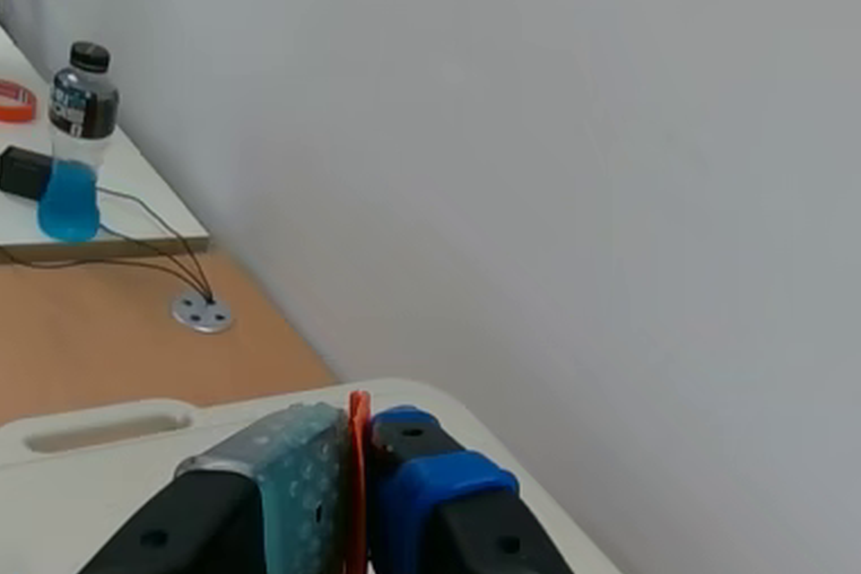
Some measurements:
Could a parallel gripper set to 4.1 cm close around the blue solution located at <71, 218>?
No
